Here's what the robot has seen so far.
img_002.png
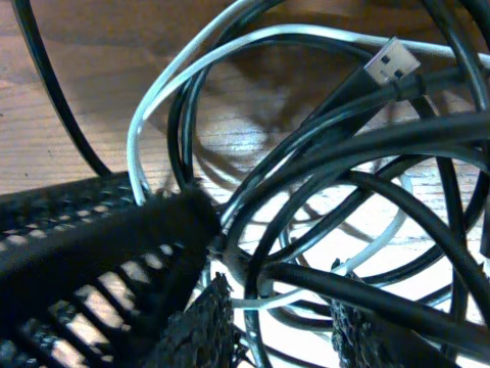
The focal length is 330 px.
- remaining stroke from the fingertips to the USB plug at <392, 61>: 3 cm.
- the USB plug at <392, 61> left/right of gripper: Right.
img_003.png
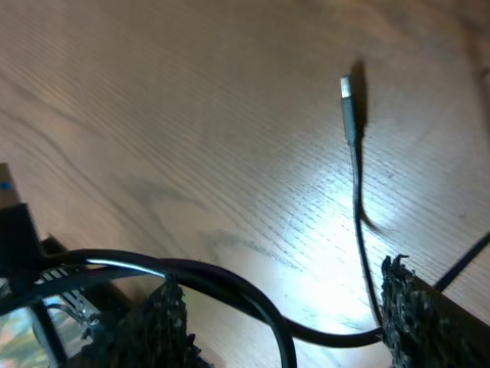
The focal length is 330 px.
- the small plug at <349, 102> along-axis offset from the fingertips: 15 cm.
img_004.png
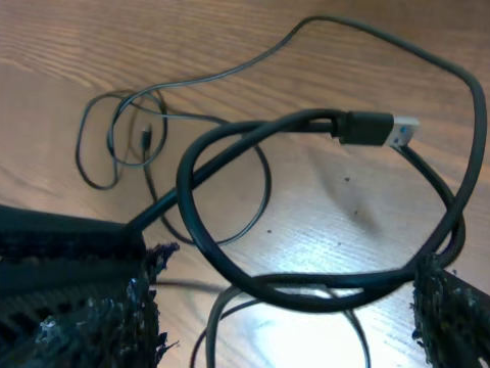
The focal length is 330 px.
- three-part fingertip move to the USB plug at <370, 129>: 4 cm to the right; 4 cm up; 5 cm forward.
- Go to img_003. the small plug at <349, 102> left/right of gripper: Right.
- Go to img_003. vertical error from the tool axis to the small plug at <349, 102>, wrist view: 3 cm up.
